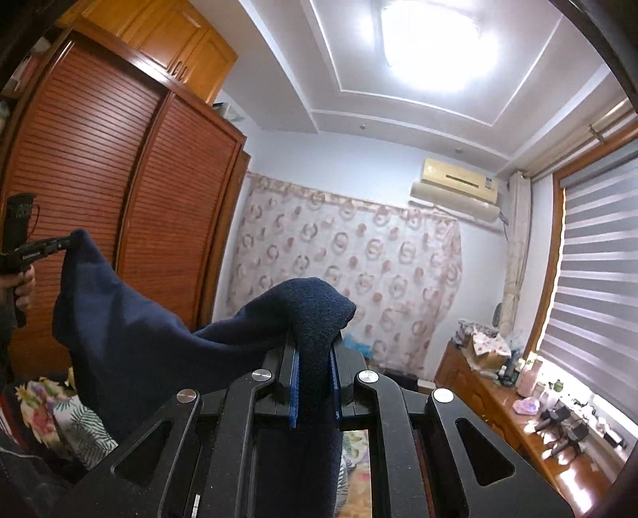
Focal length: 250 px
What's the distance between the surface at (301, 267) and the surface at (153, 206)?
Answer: Straight line: 5.2ft.
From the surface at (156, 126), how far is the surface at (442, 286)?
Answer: Roughly 8.0ft in a straight line.
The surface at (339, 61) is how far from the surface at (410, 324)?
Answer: It comes to 7.5ft.
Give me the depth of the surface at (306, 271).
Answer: 7.9ft from the camera.
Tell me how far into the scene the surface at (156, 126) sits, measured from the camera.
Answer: Around 2.8ft.
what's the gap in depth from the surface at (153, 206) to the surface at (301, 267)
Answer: Close to 4.5ft.
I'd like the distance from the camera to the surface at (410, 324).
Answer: It's about 7.0ft away.
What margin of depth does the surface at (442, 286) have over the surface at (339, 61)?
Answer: It's 2.6ft farther away.
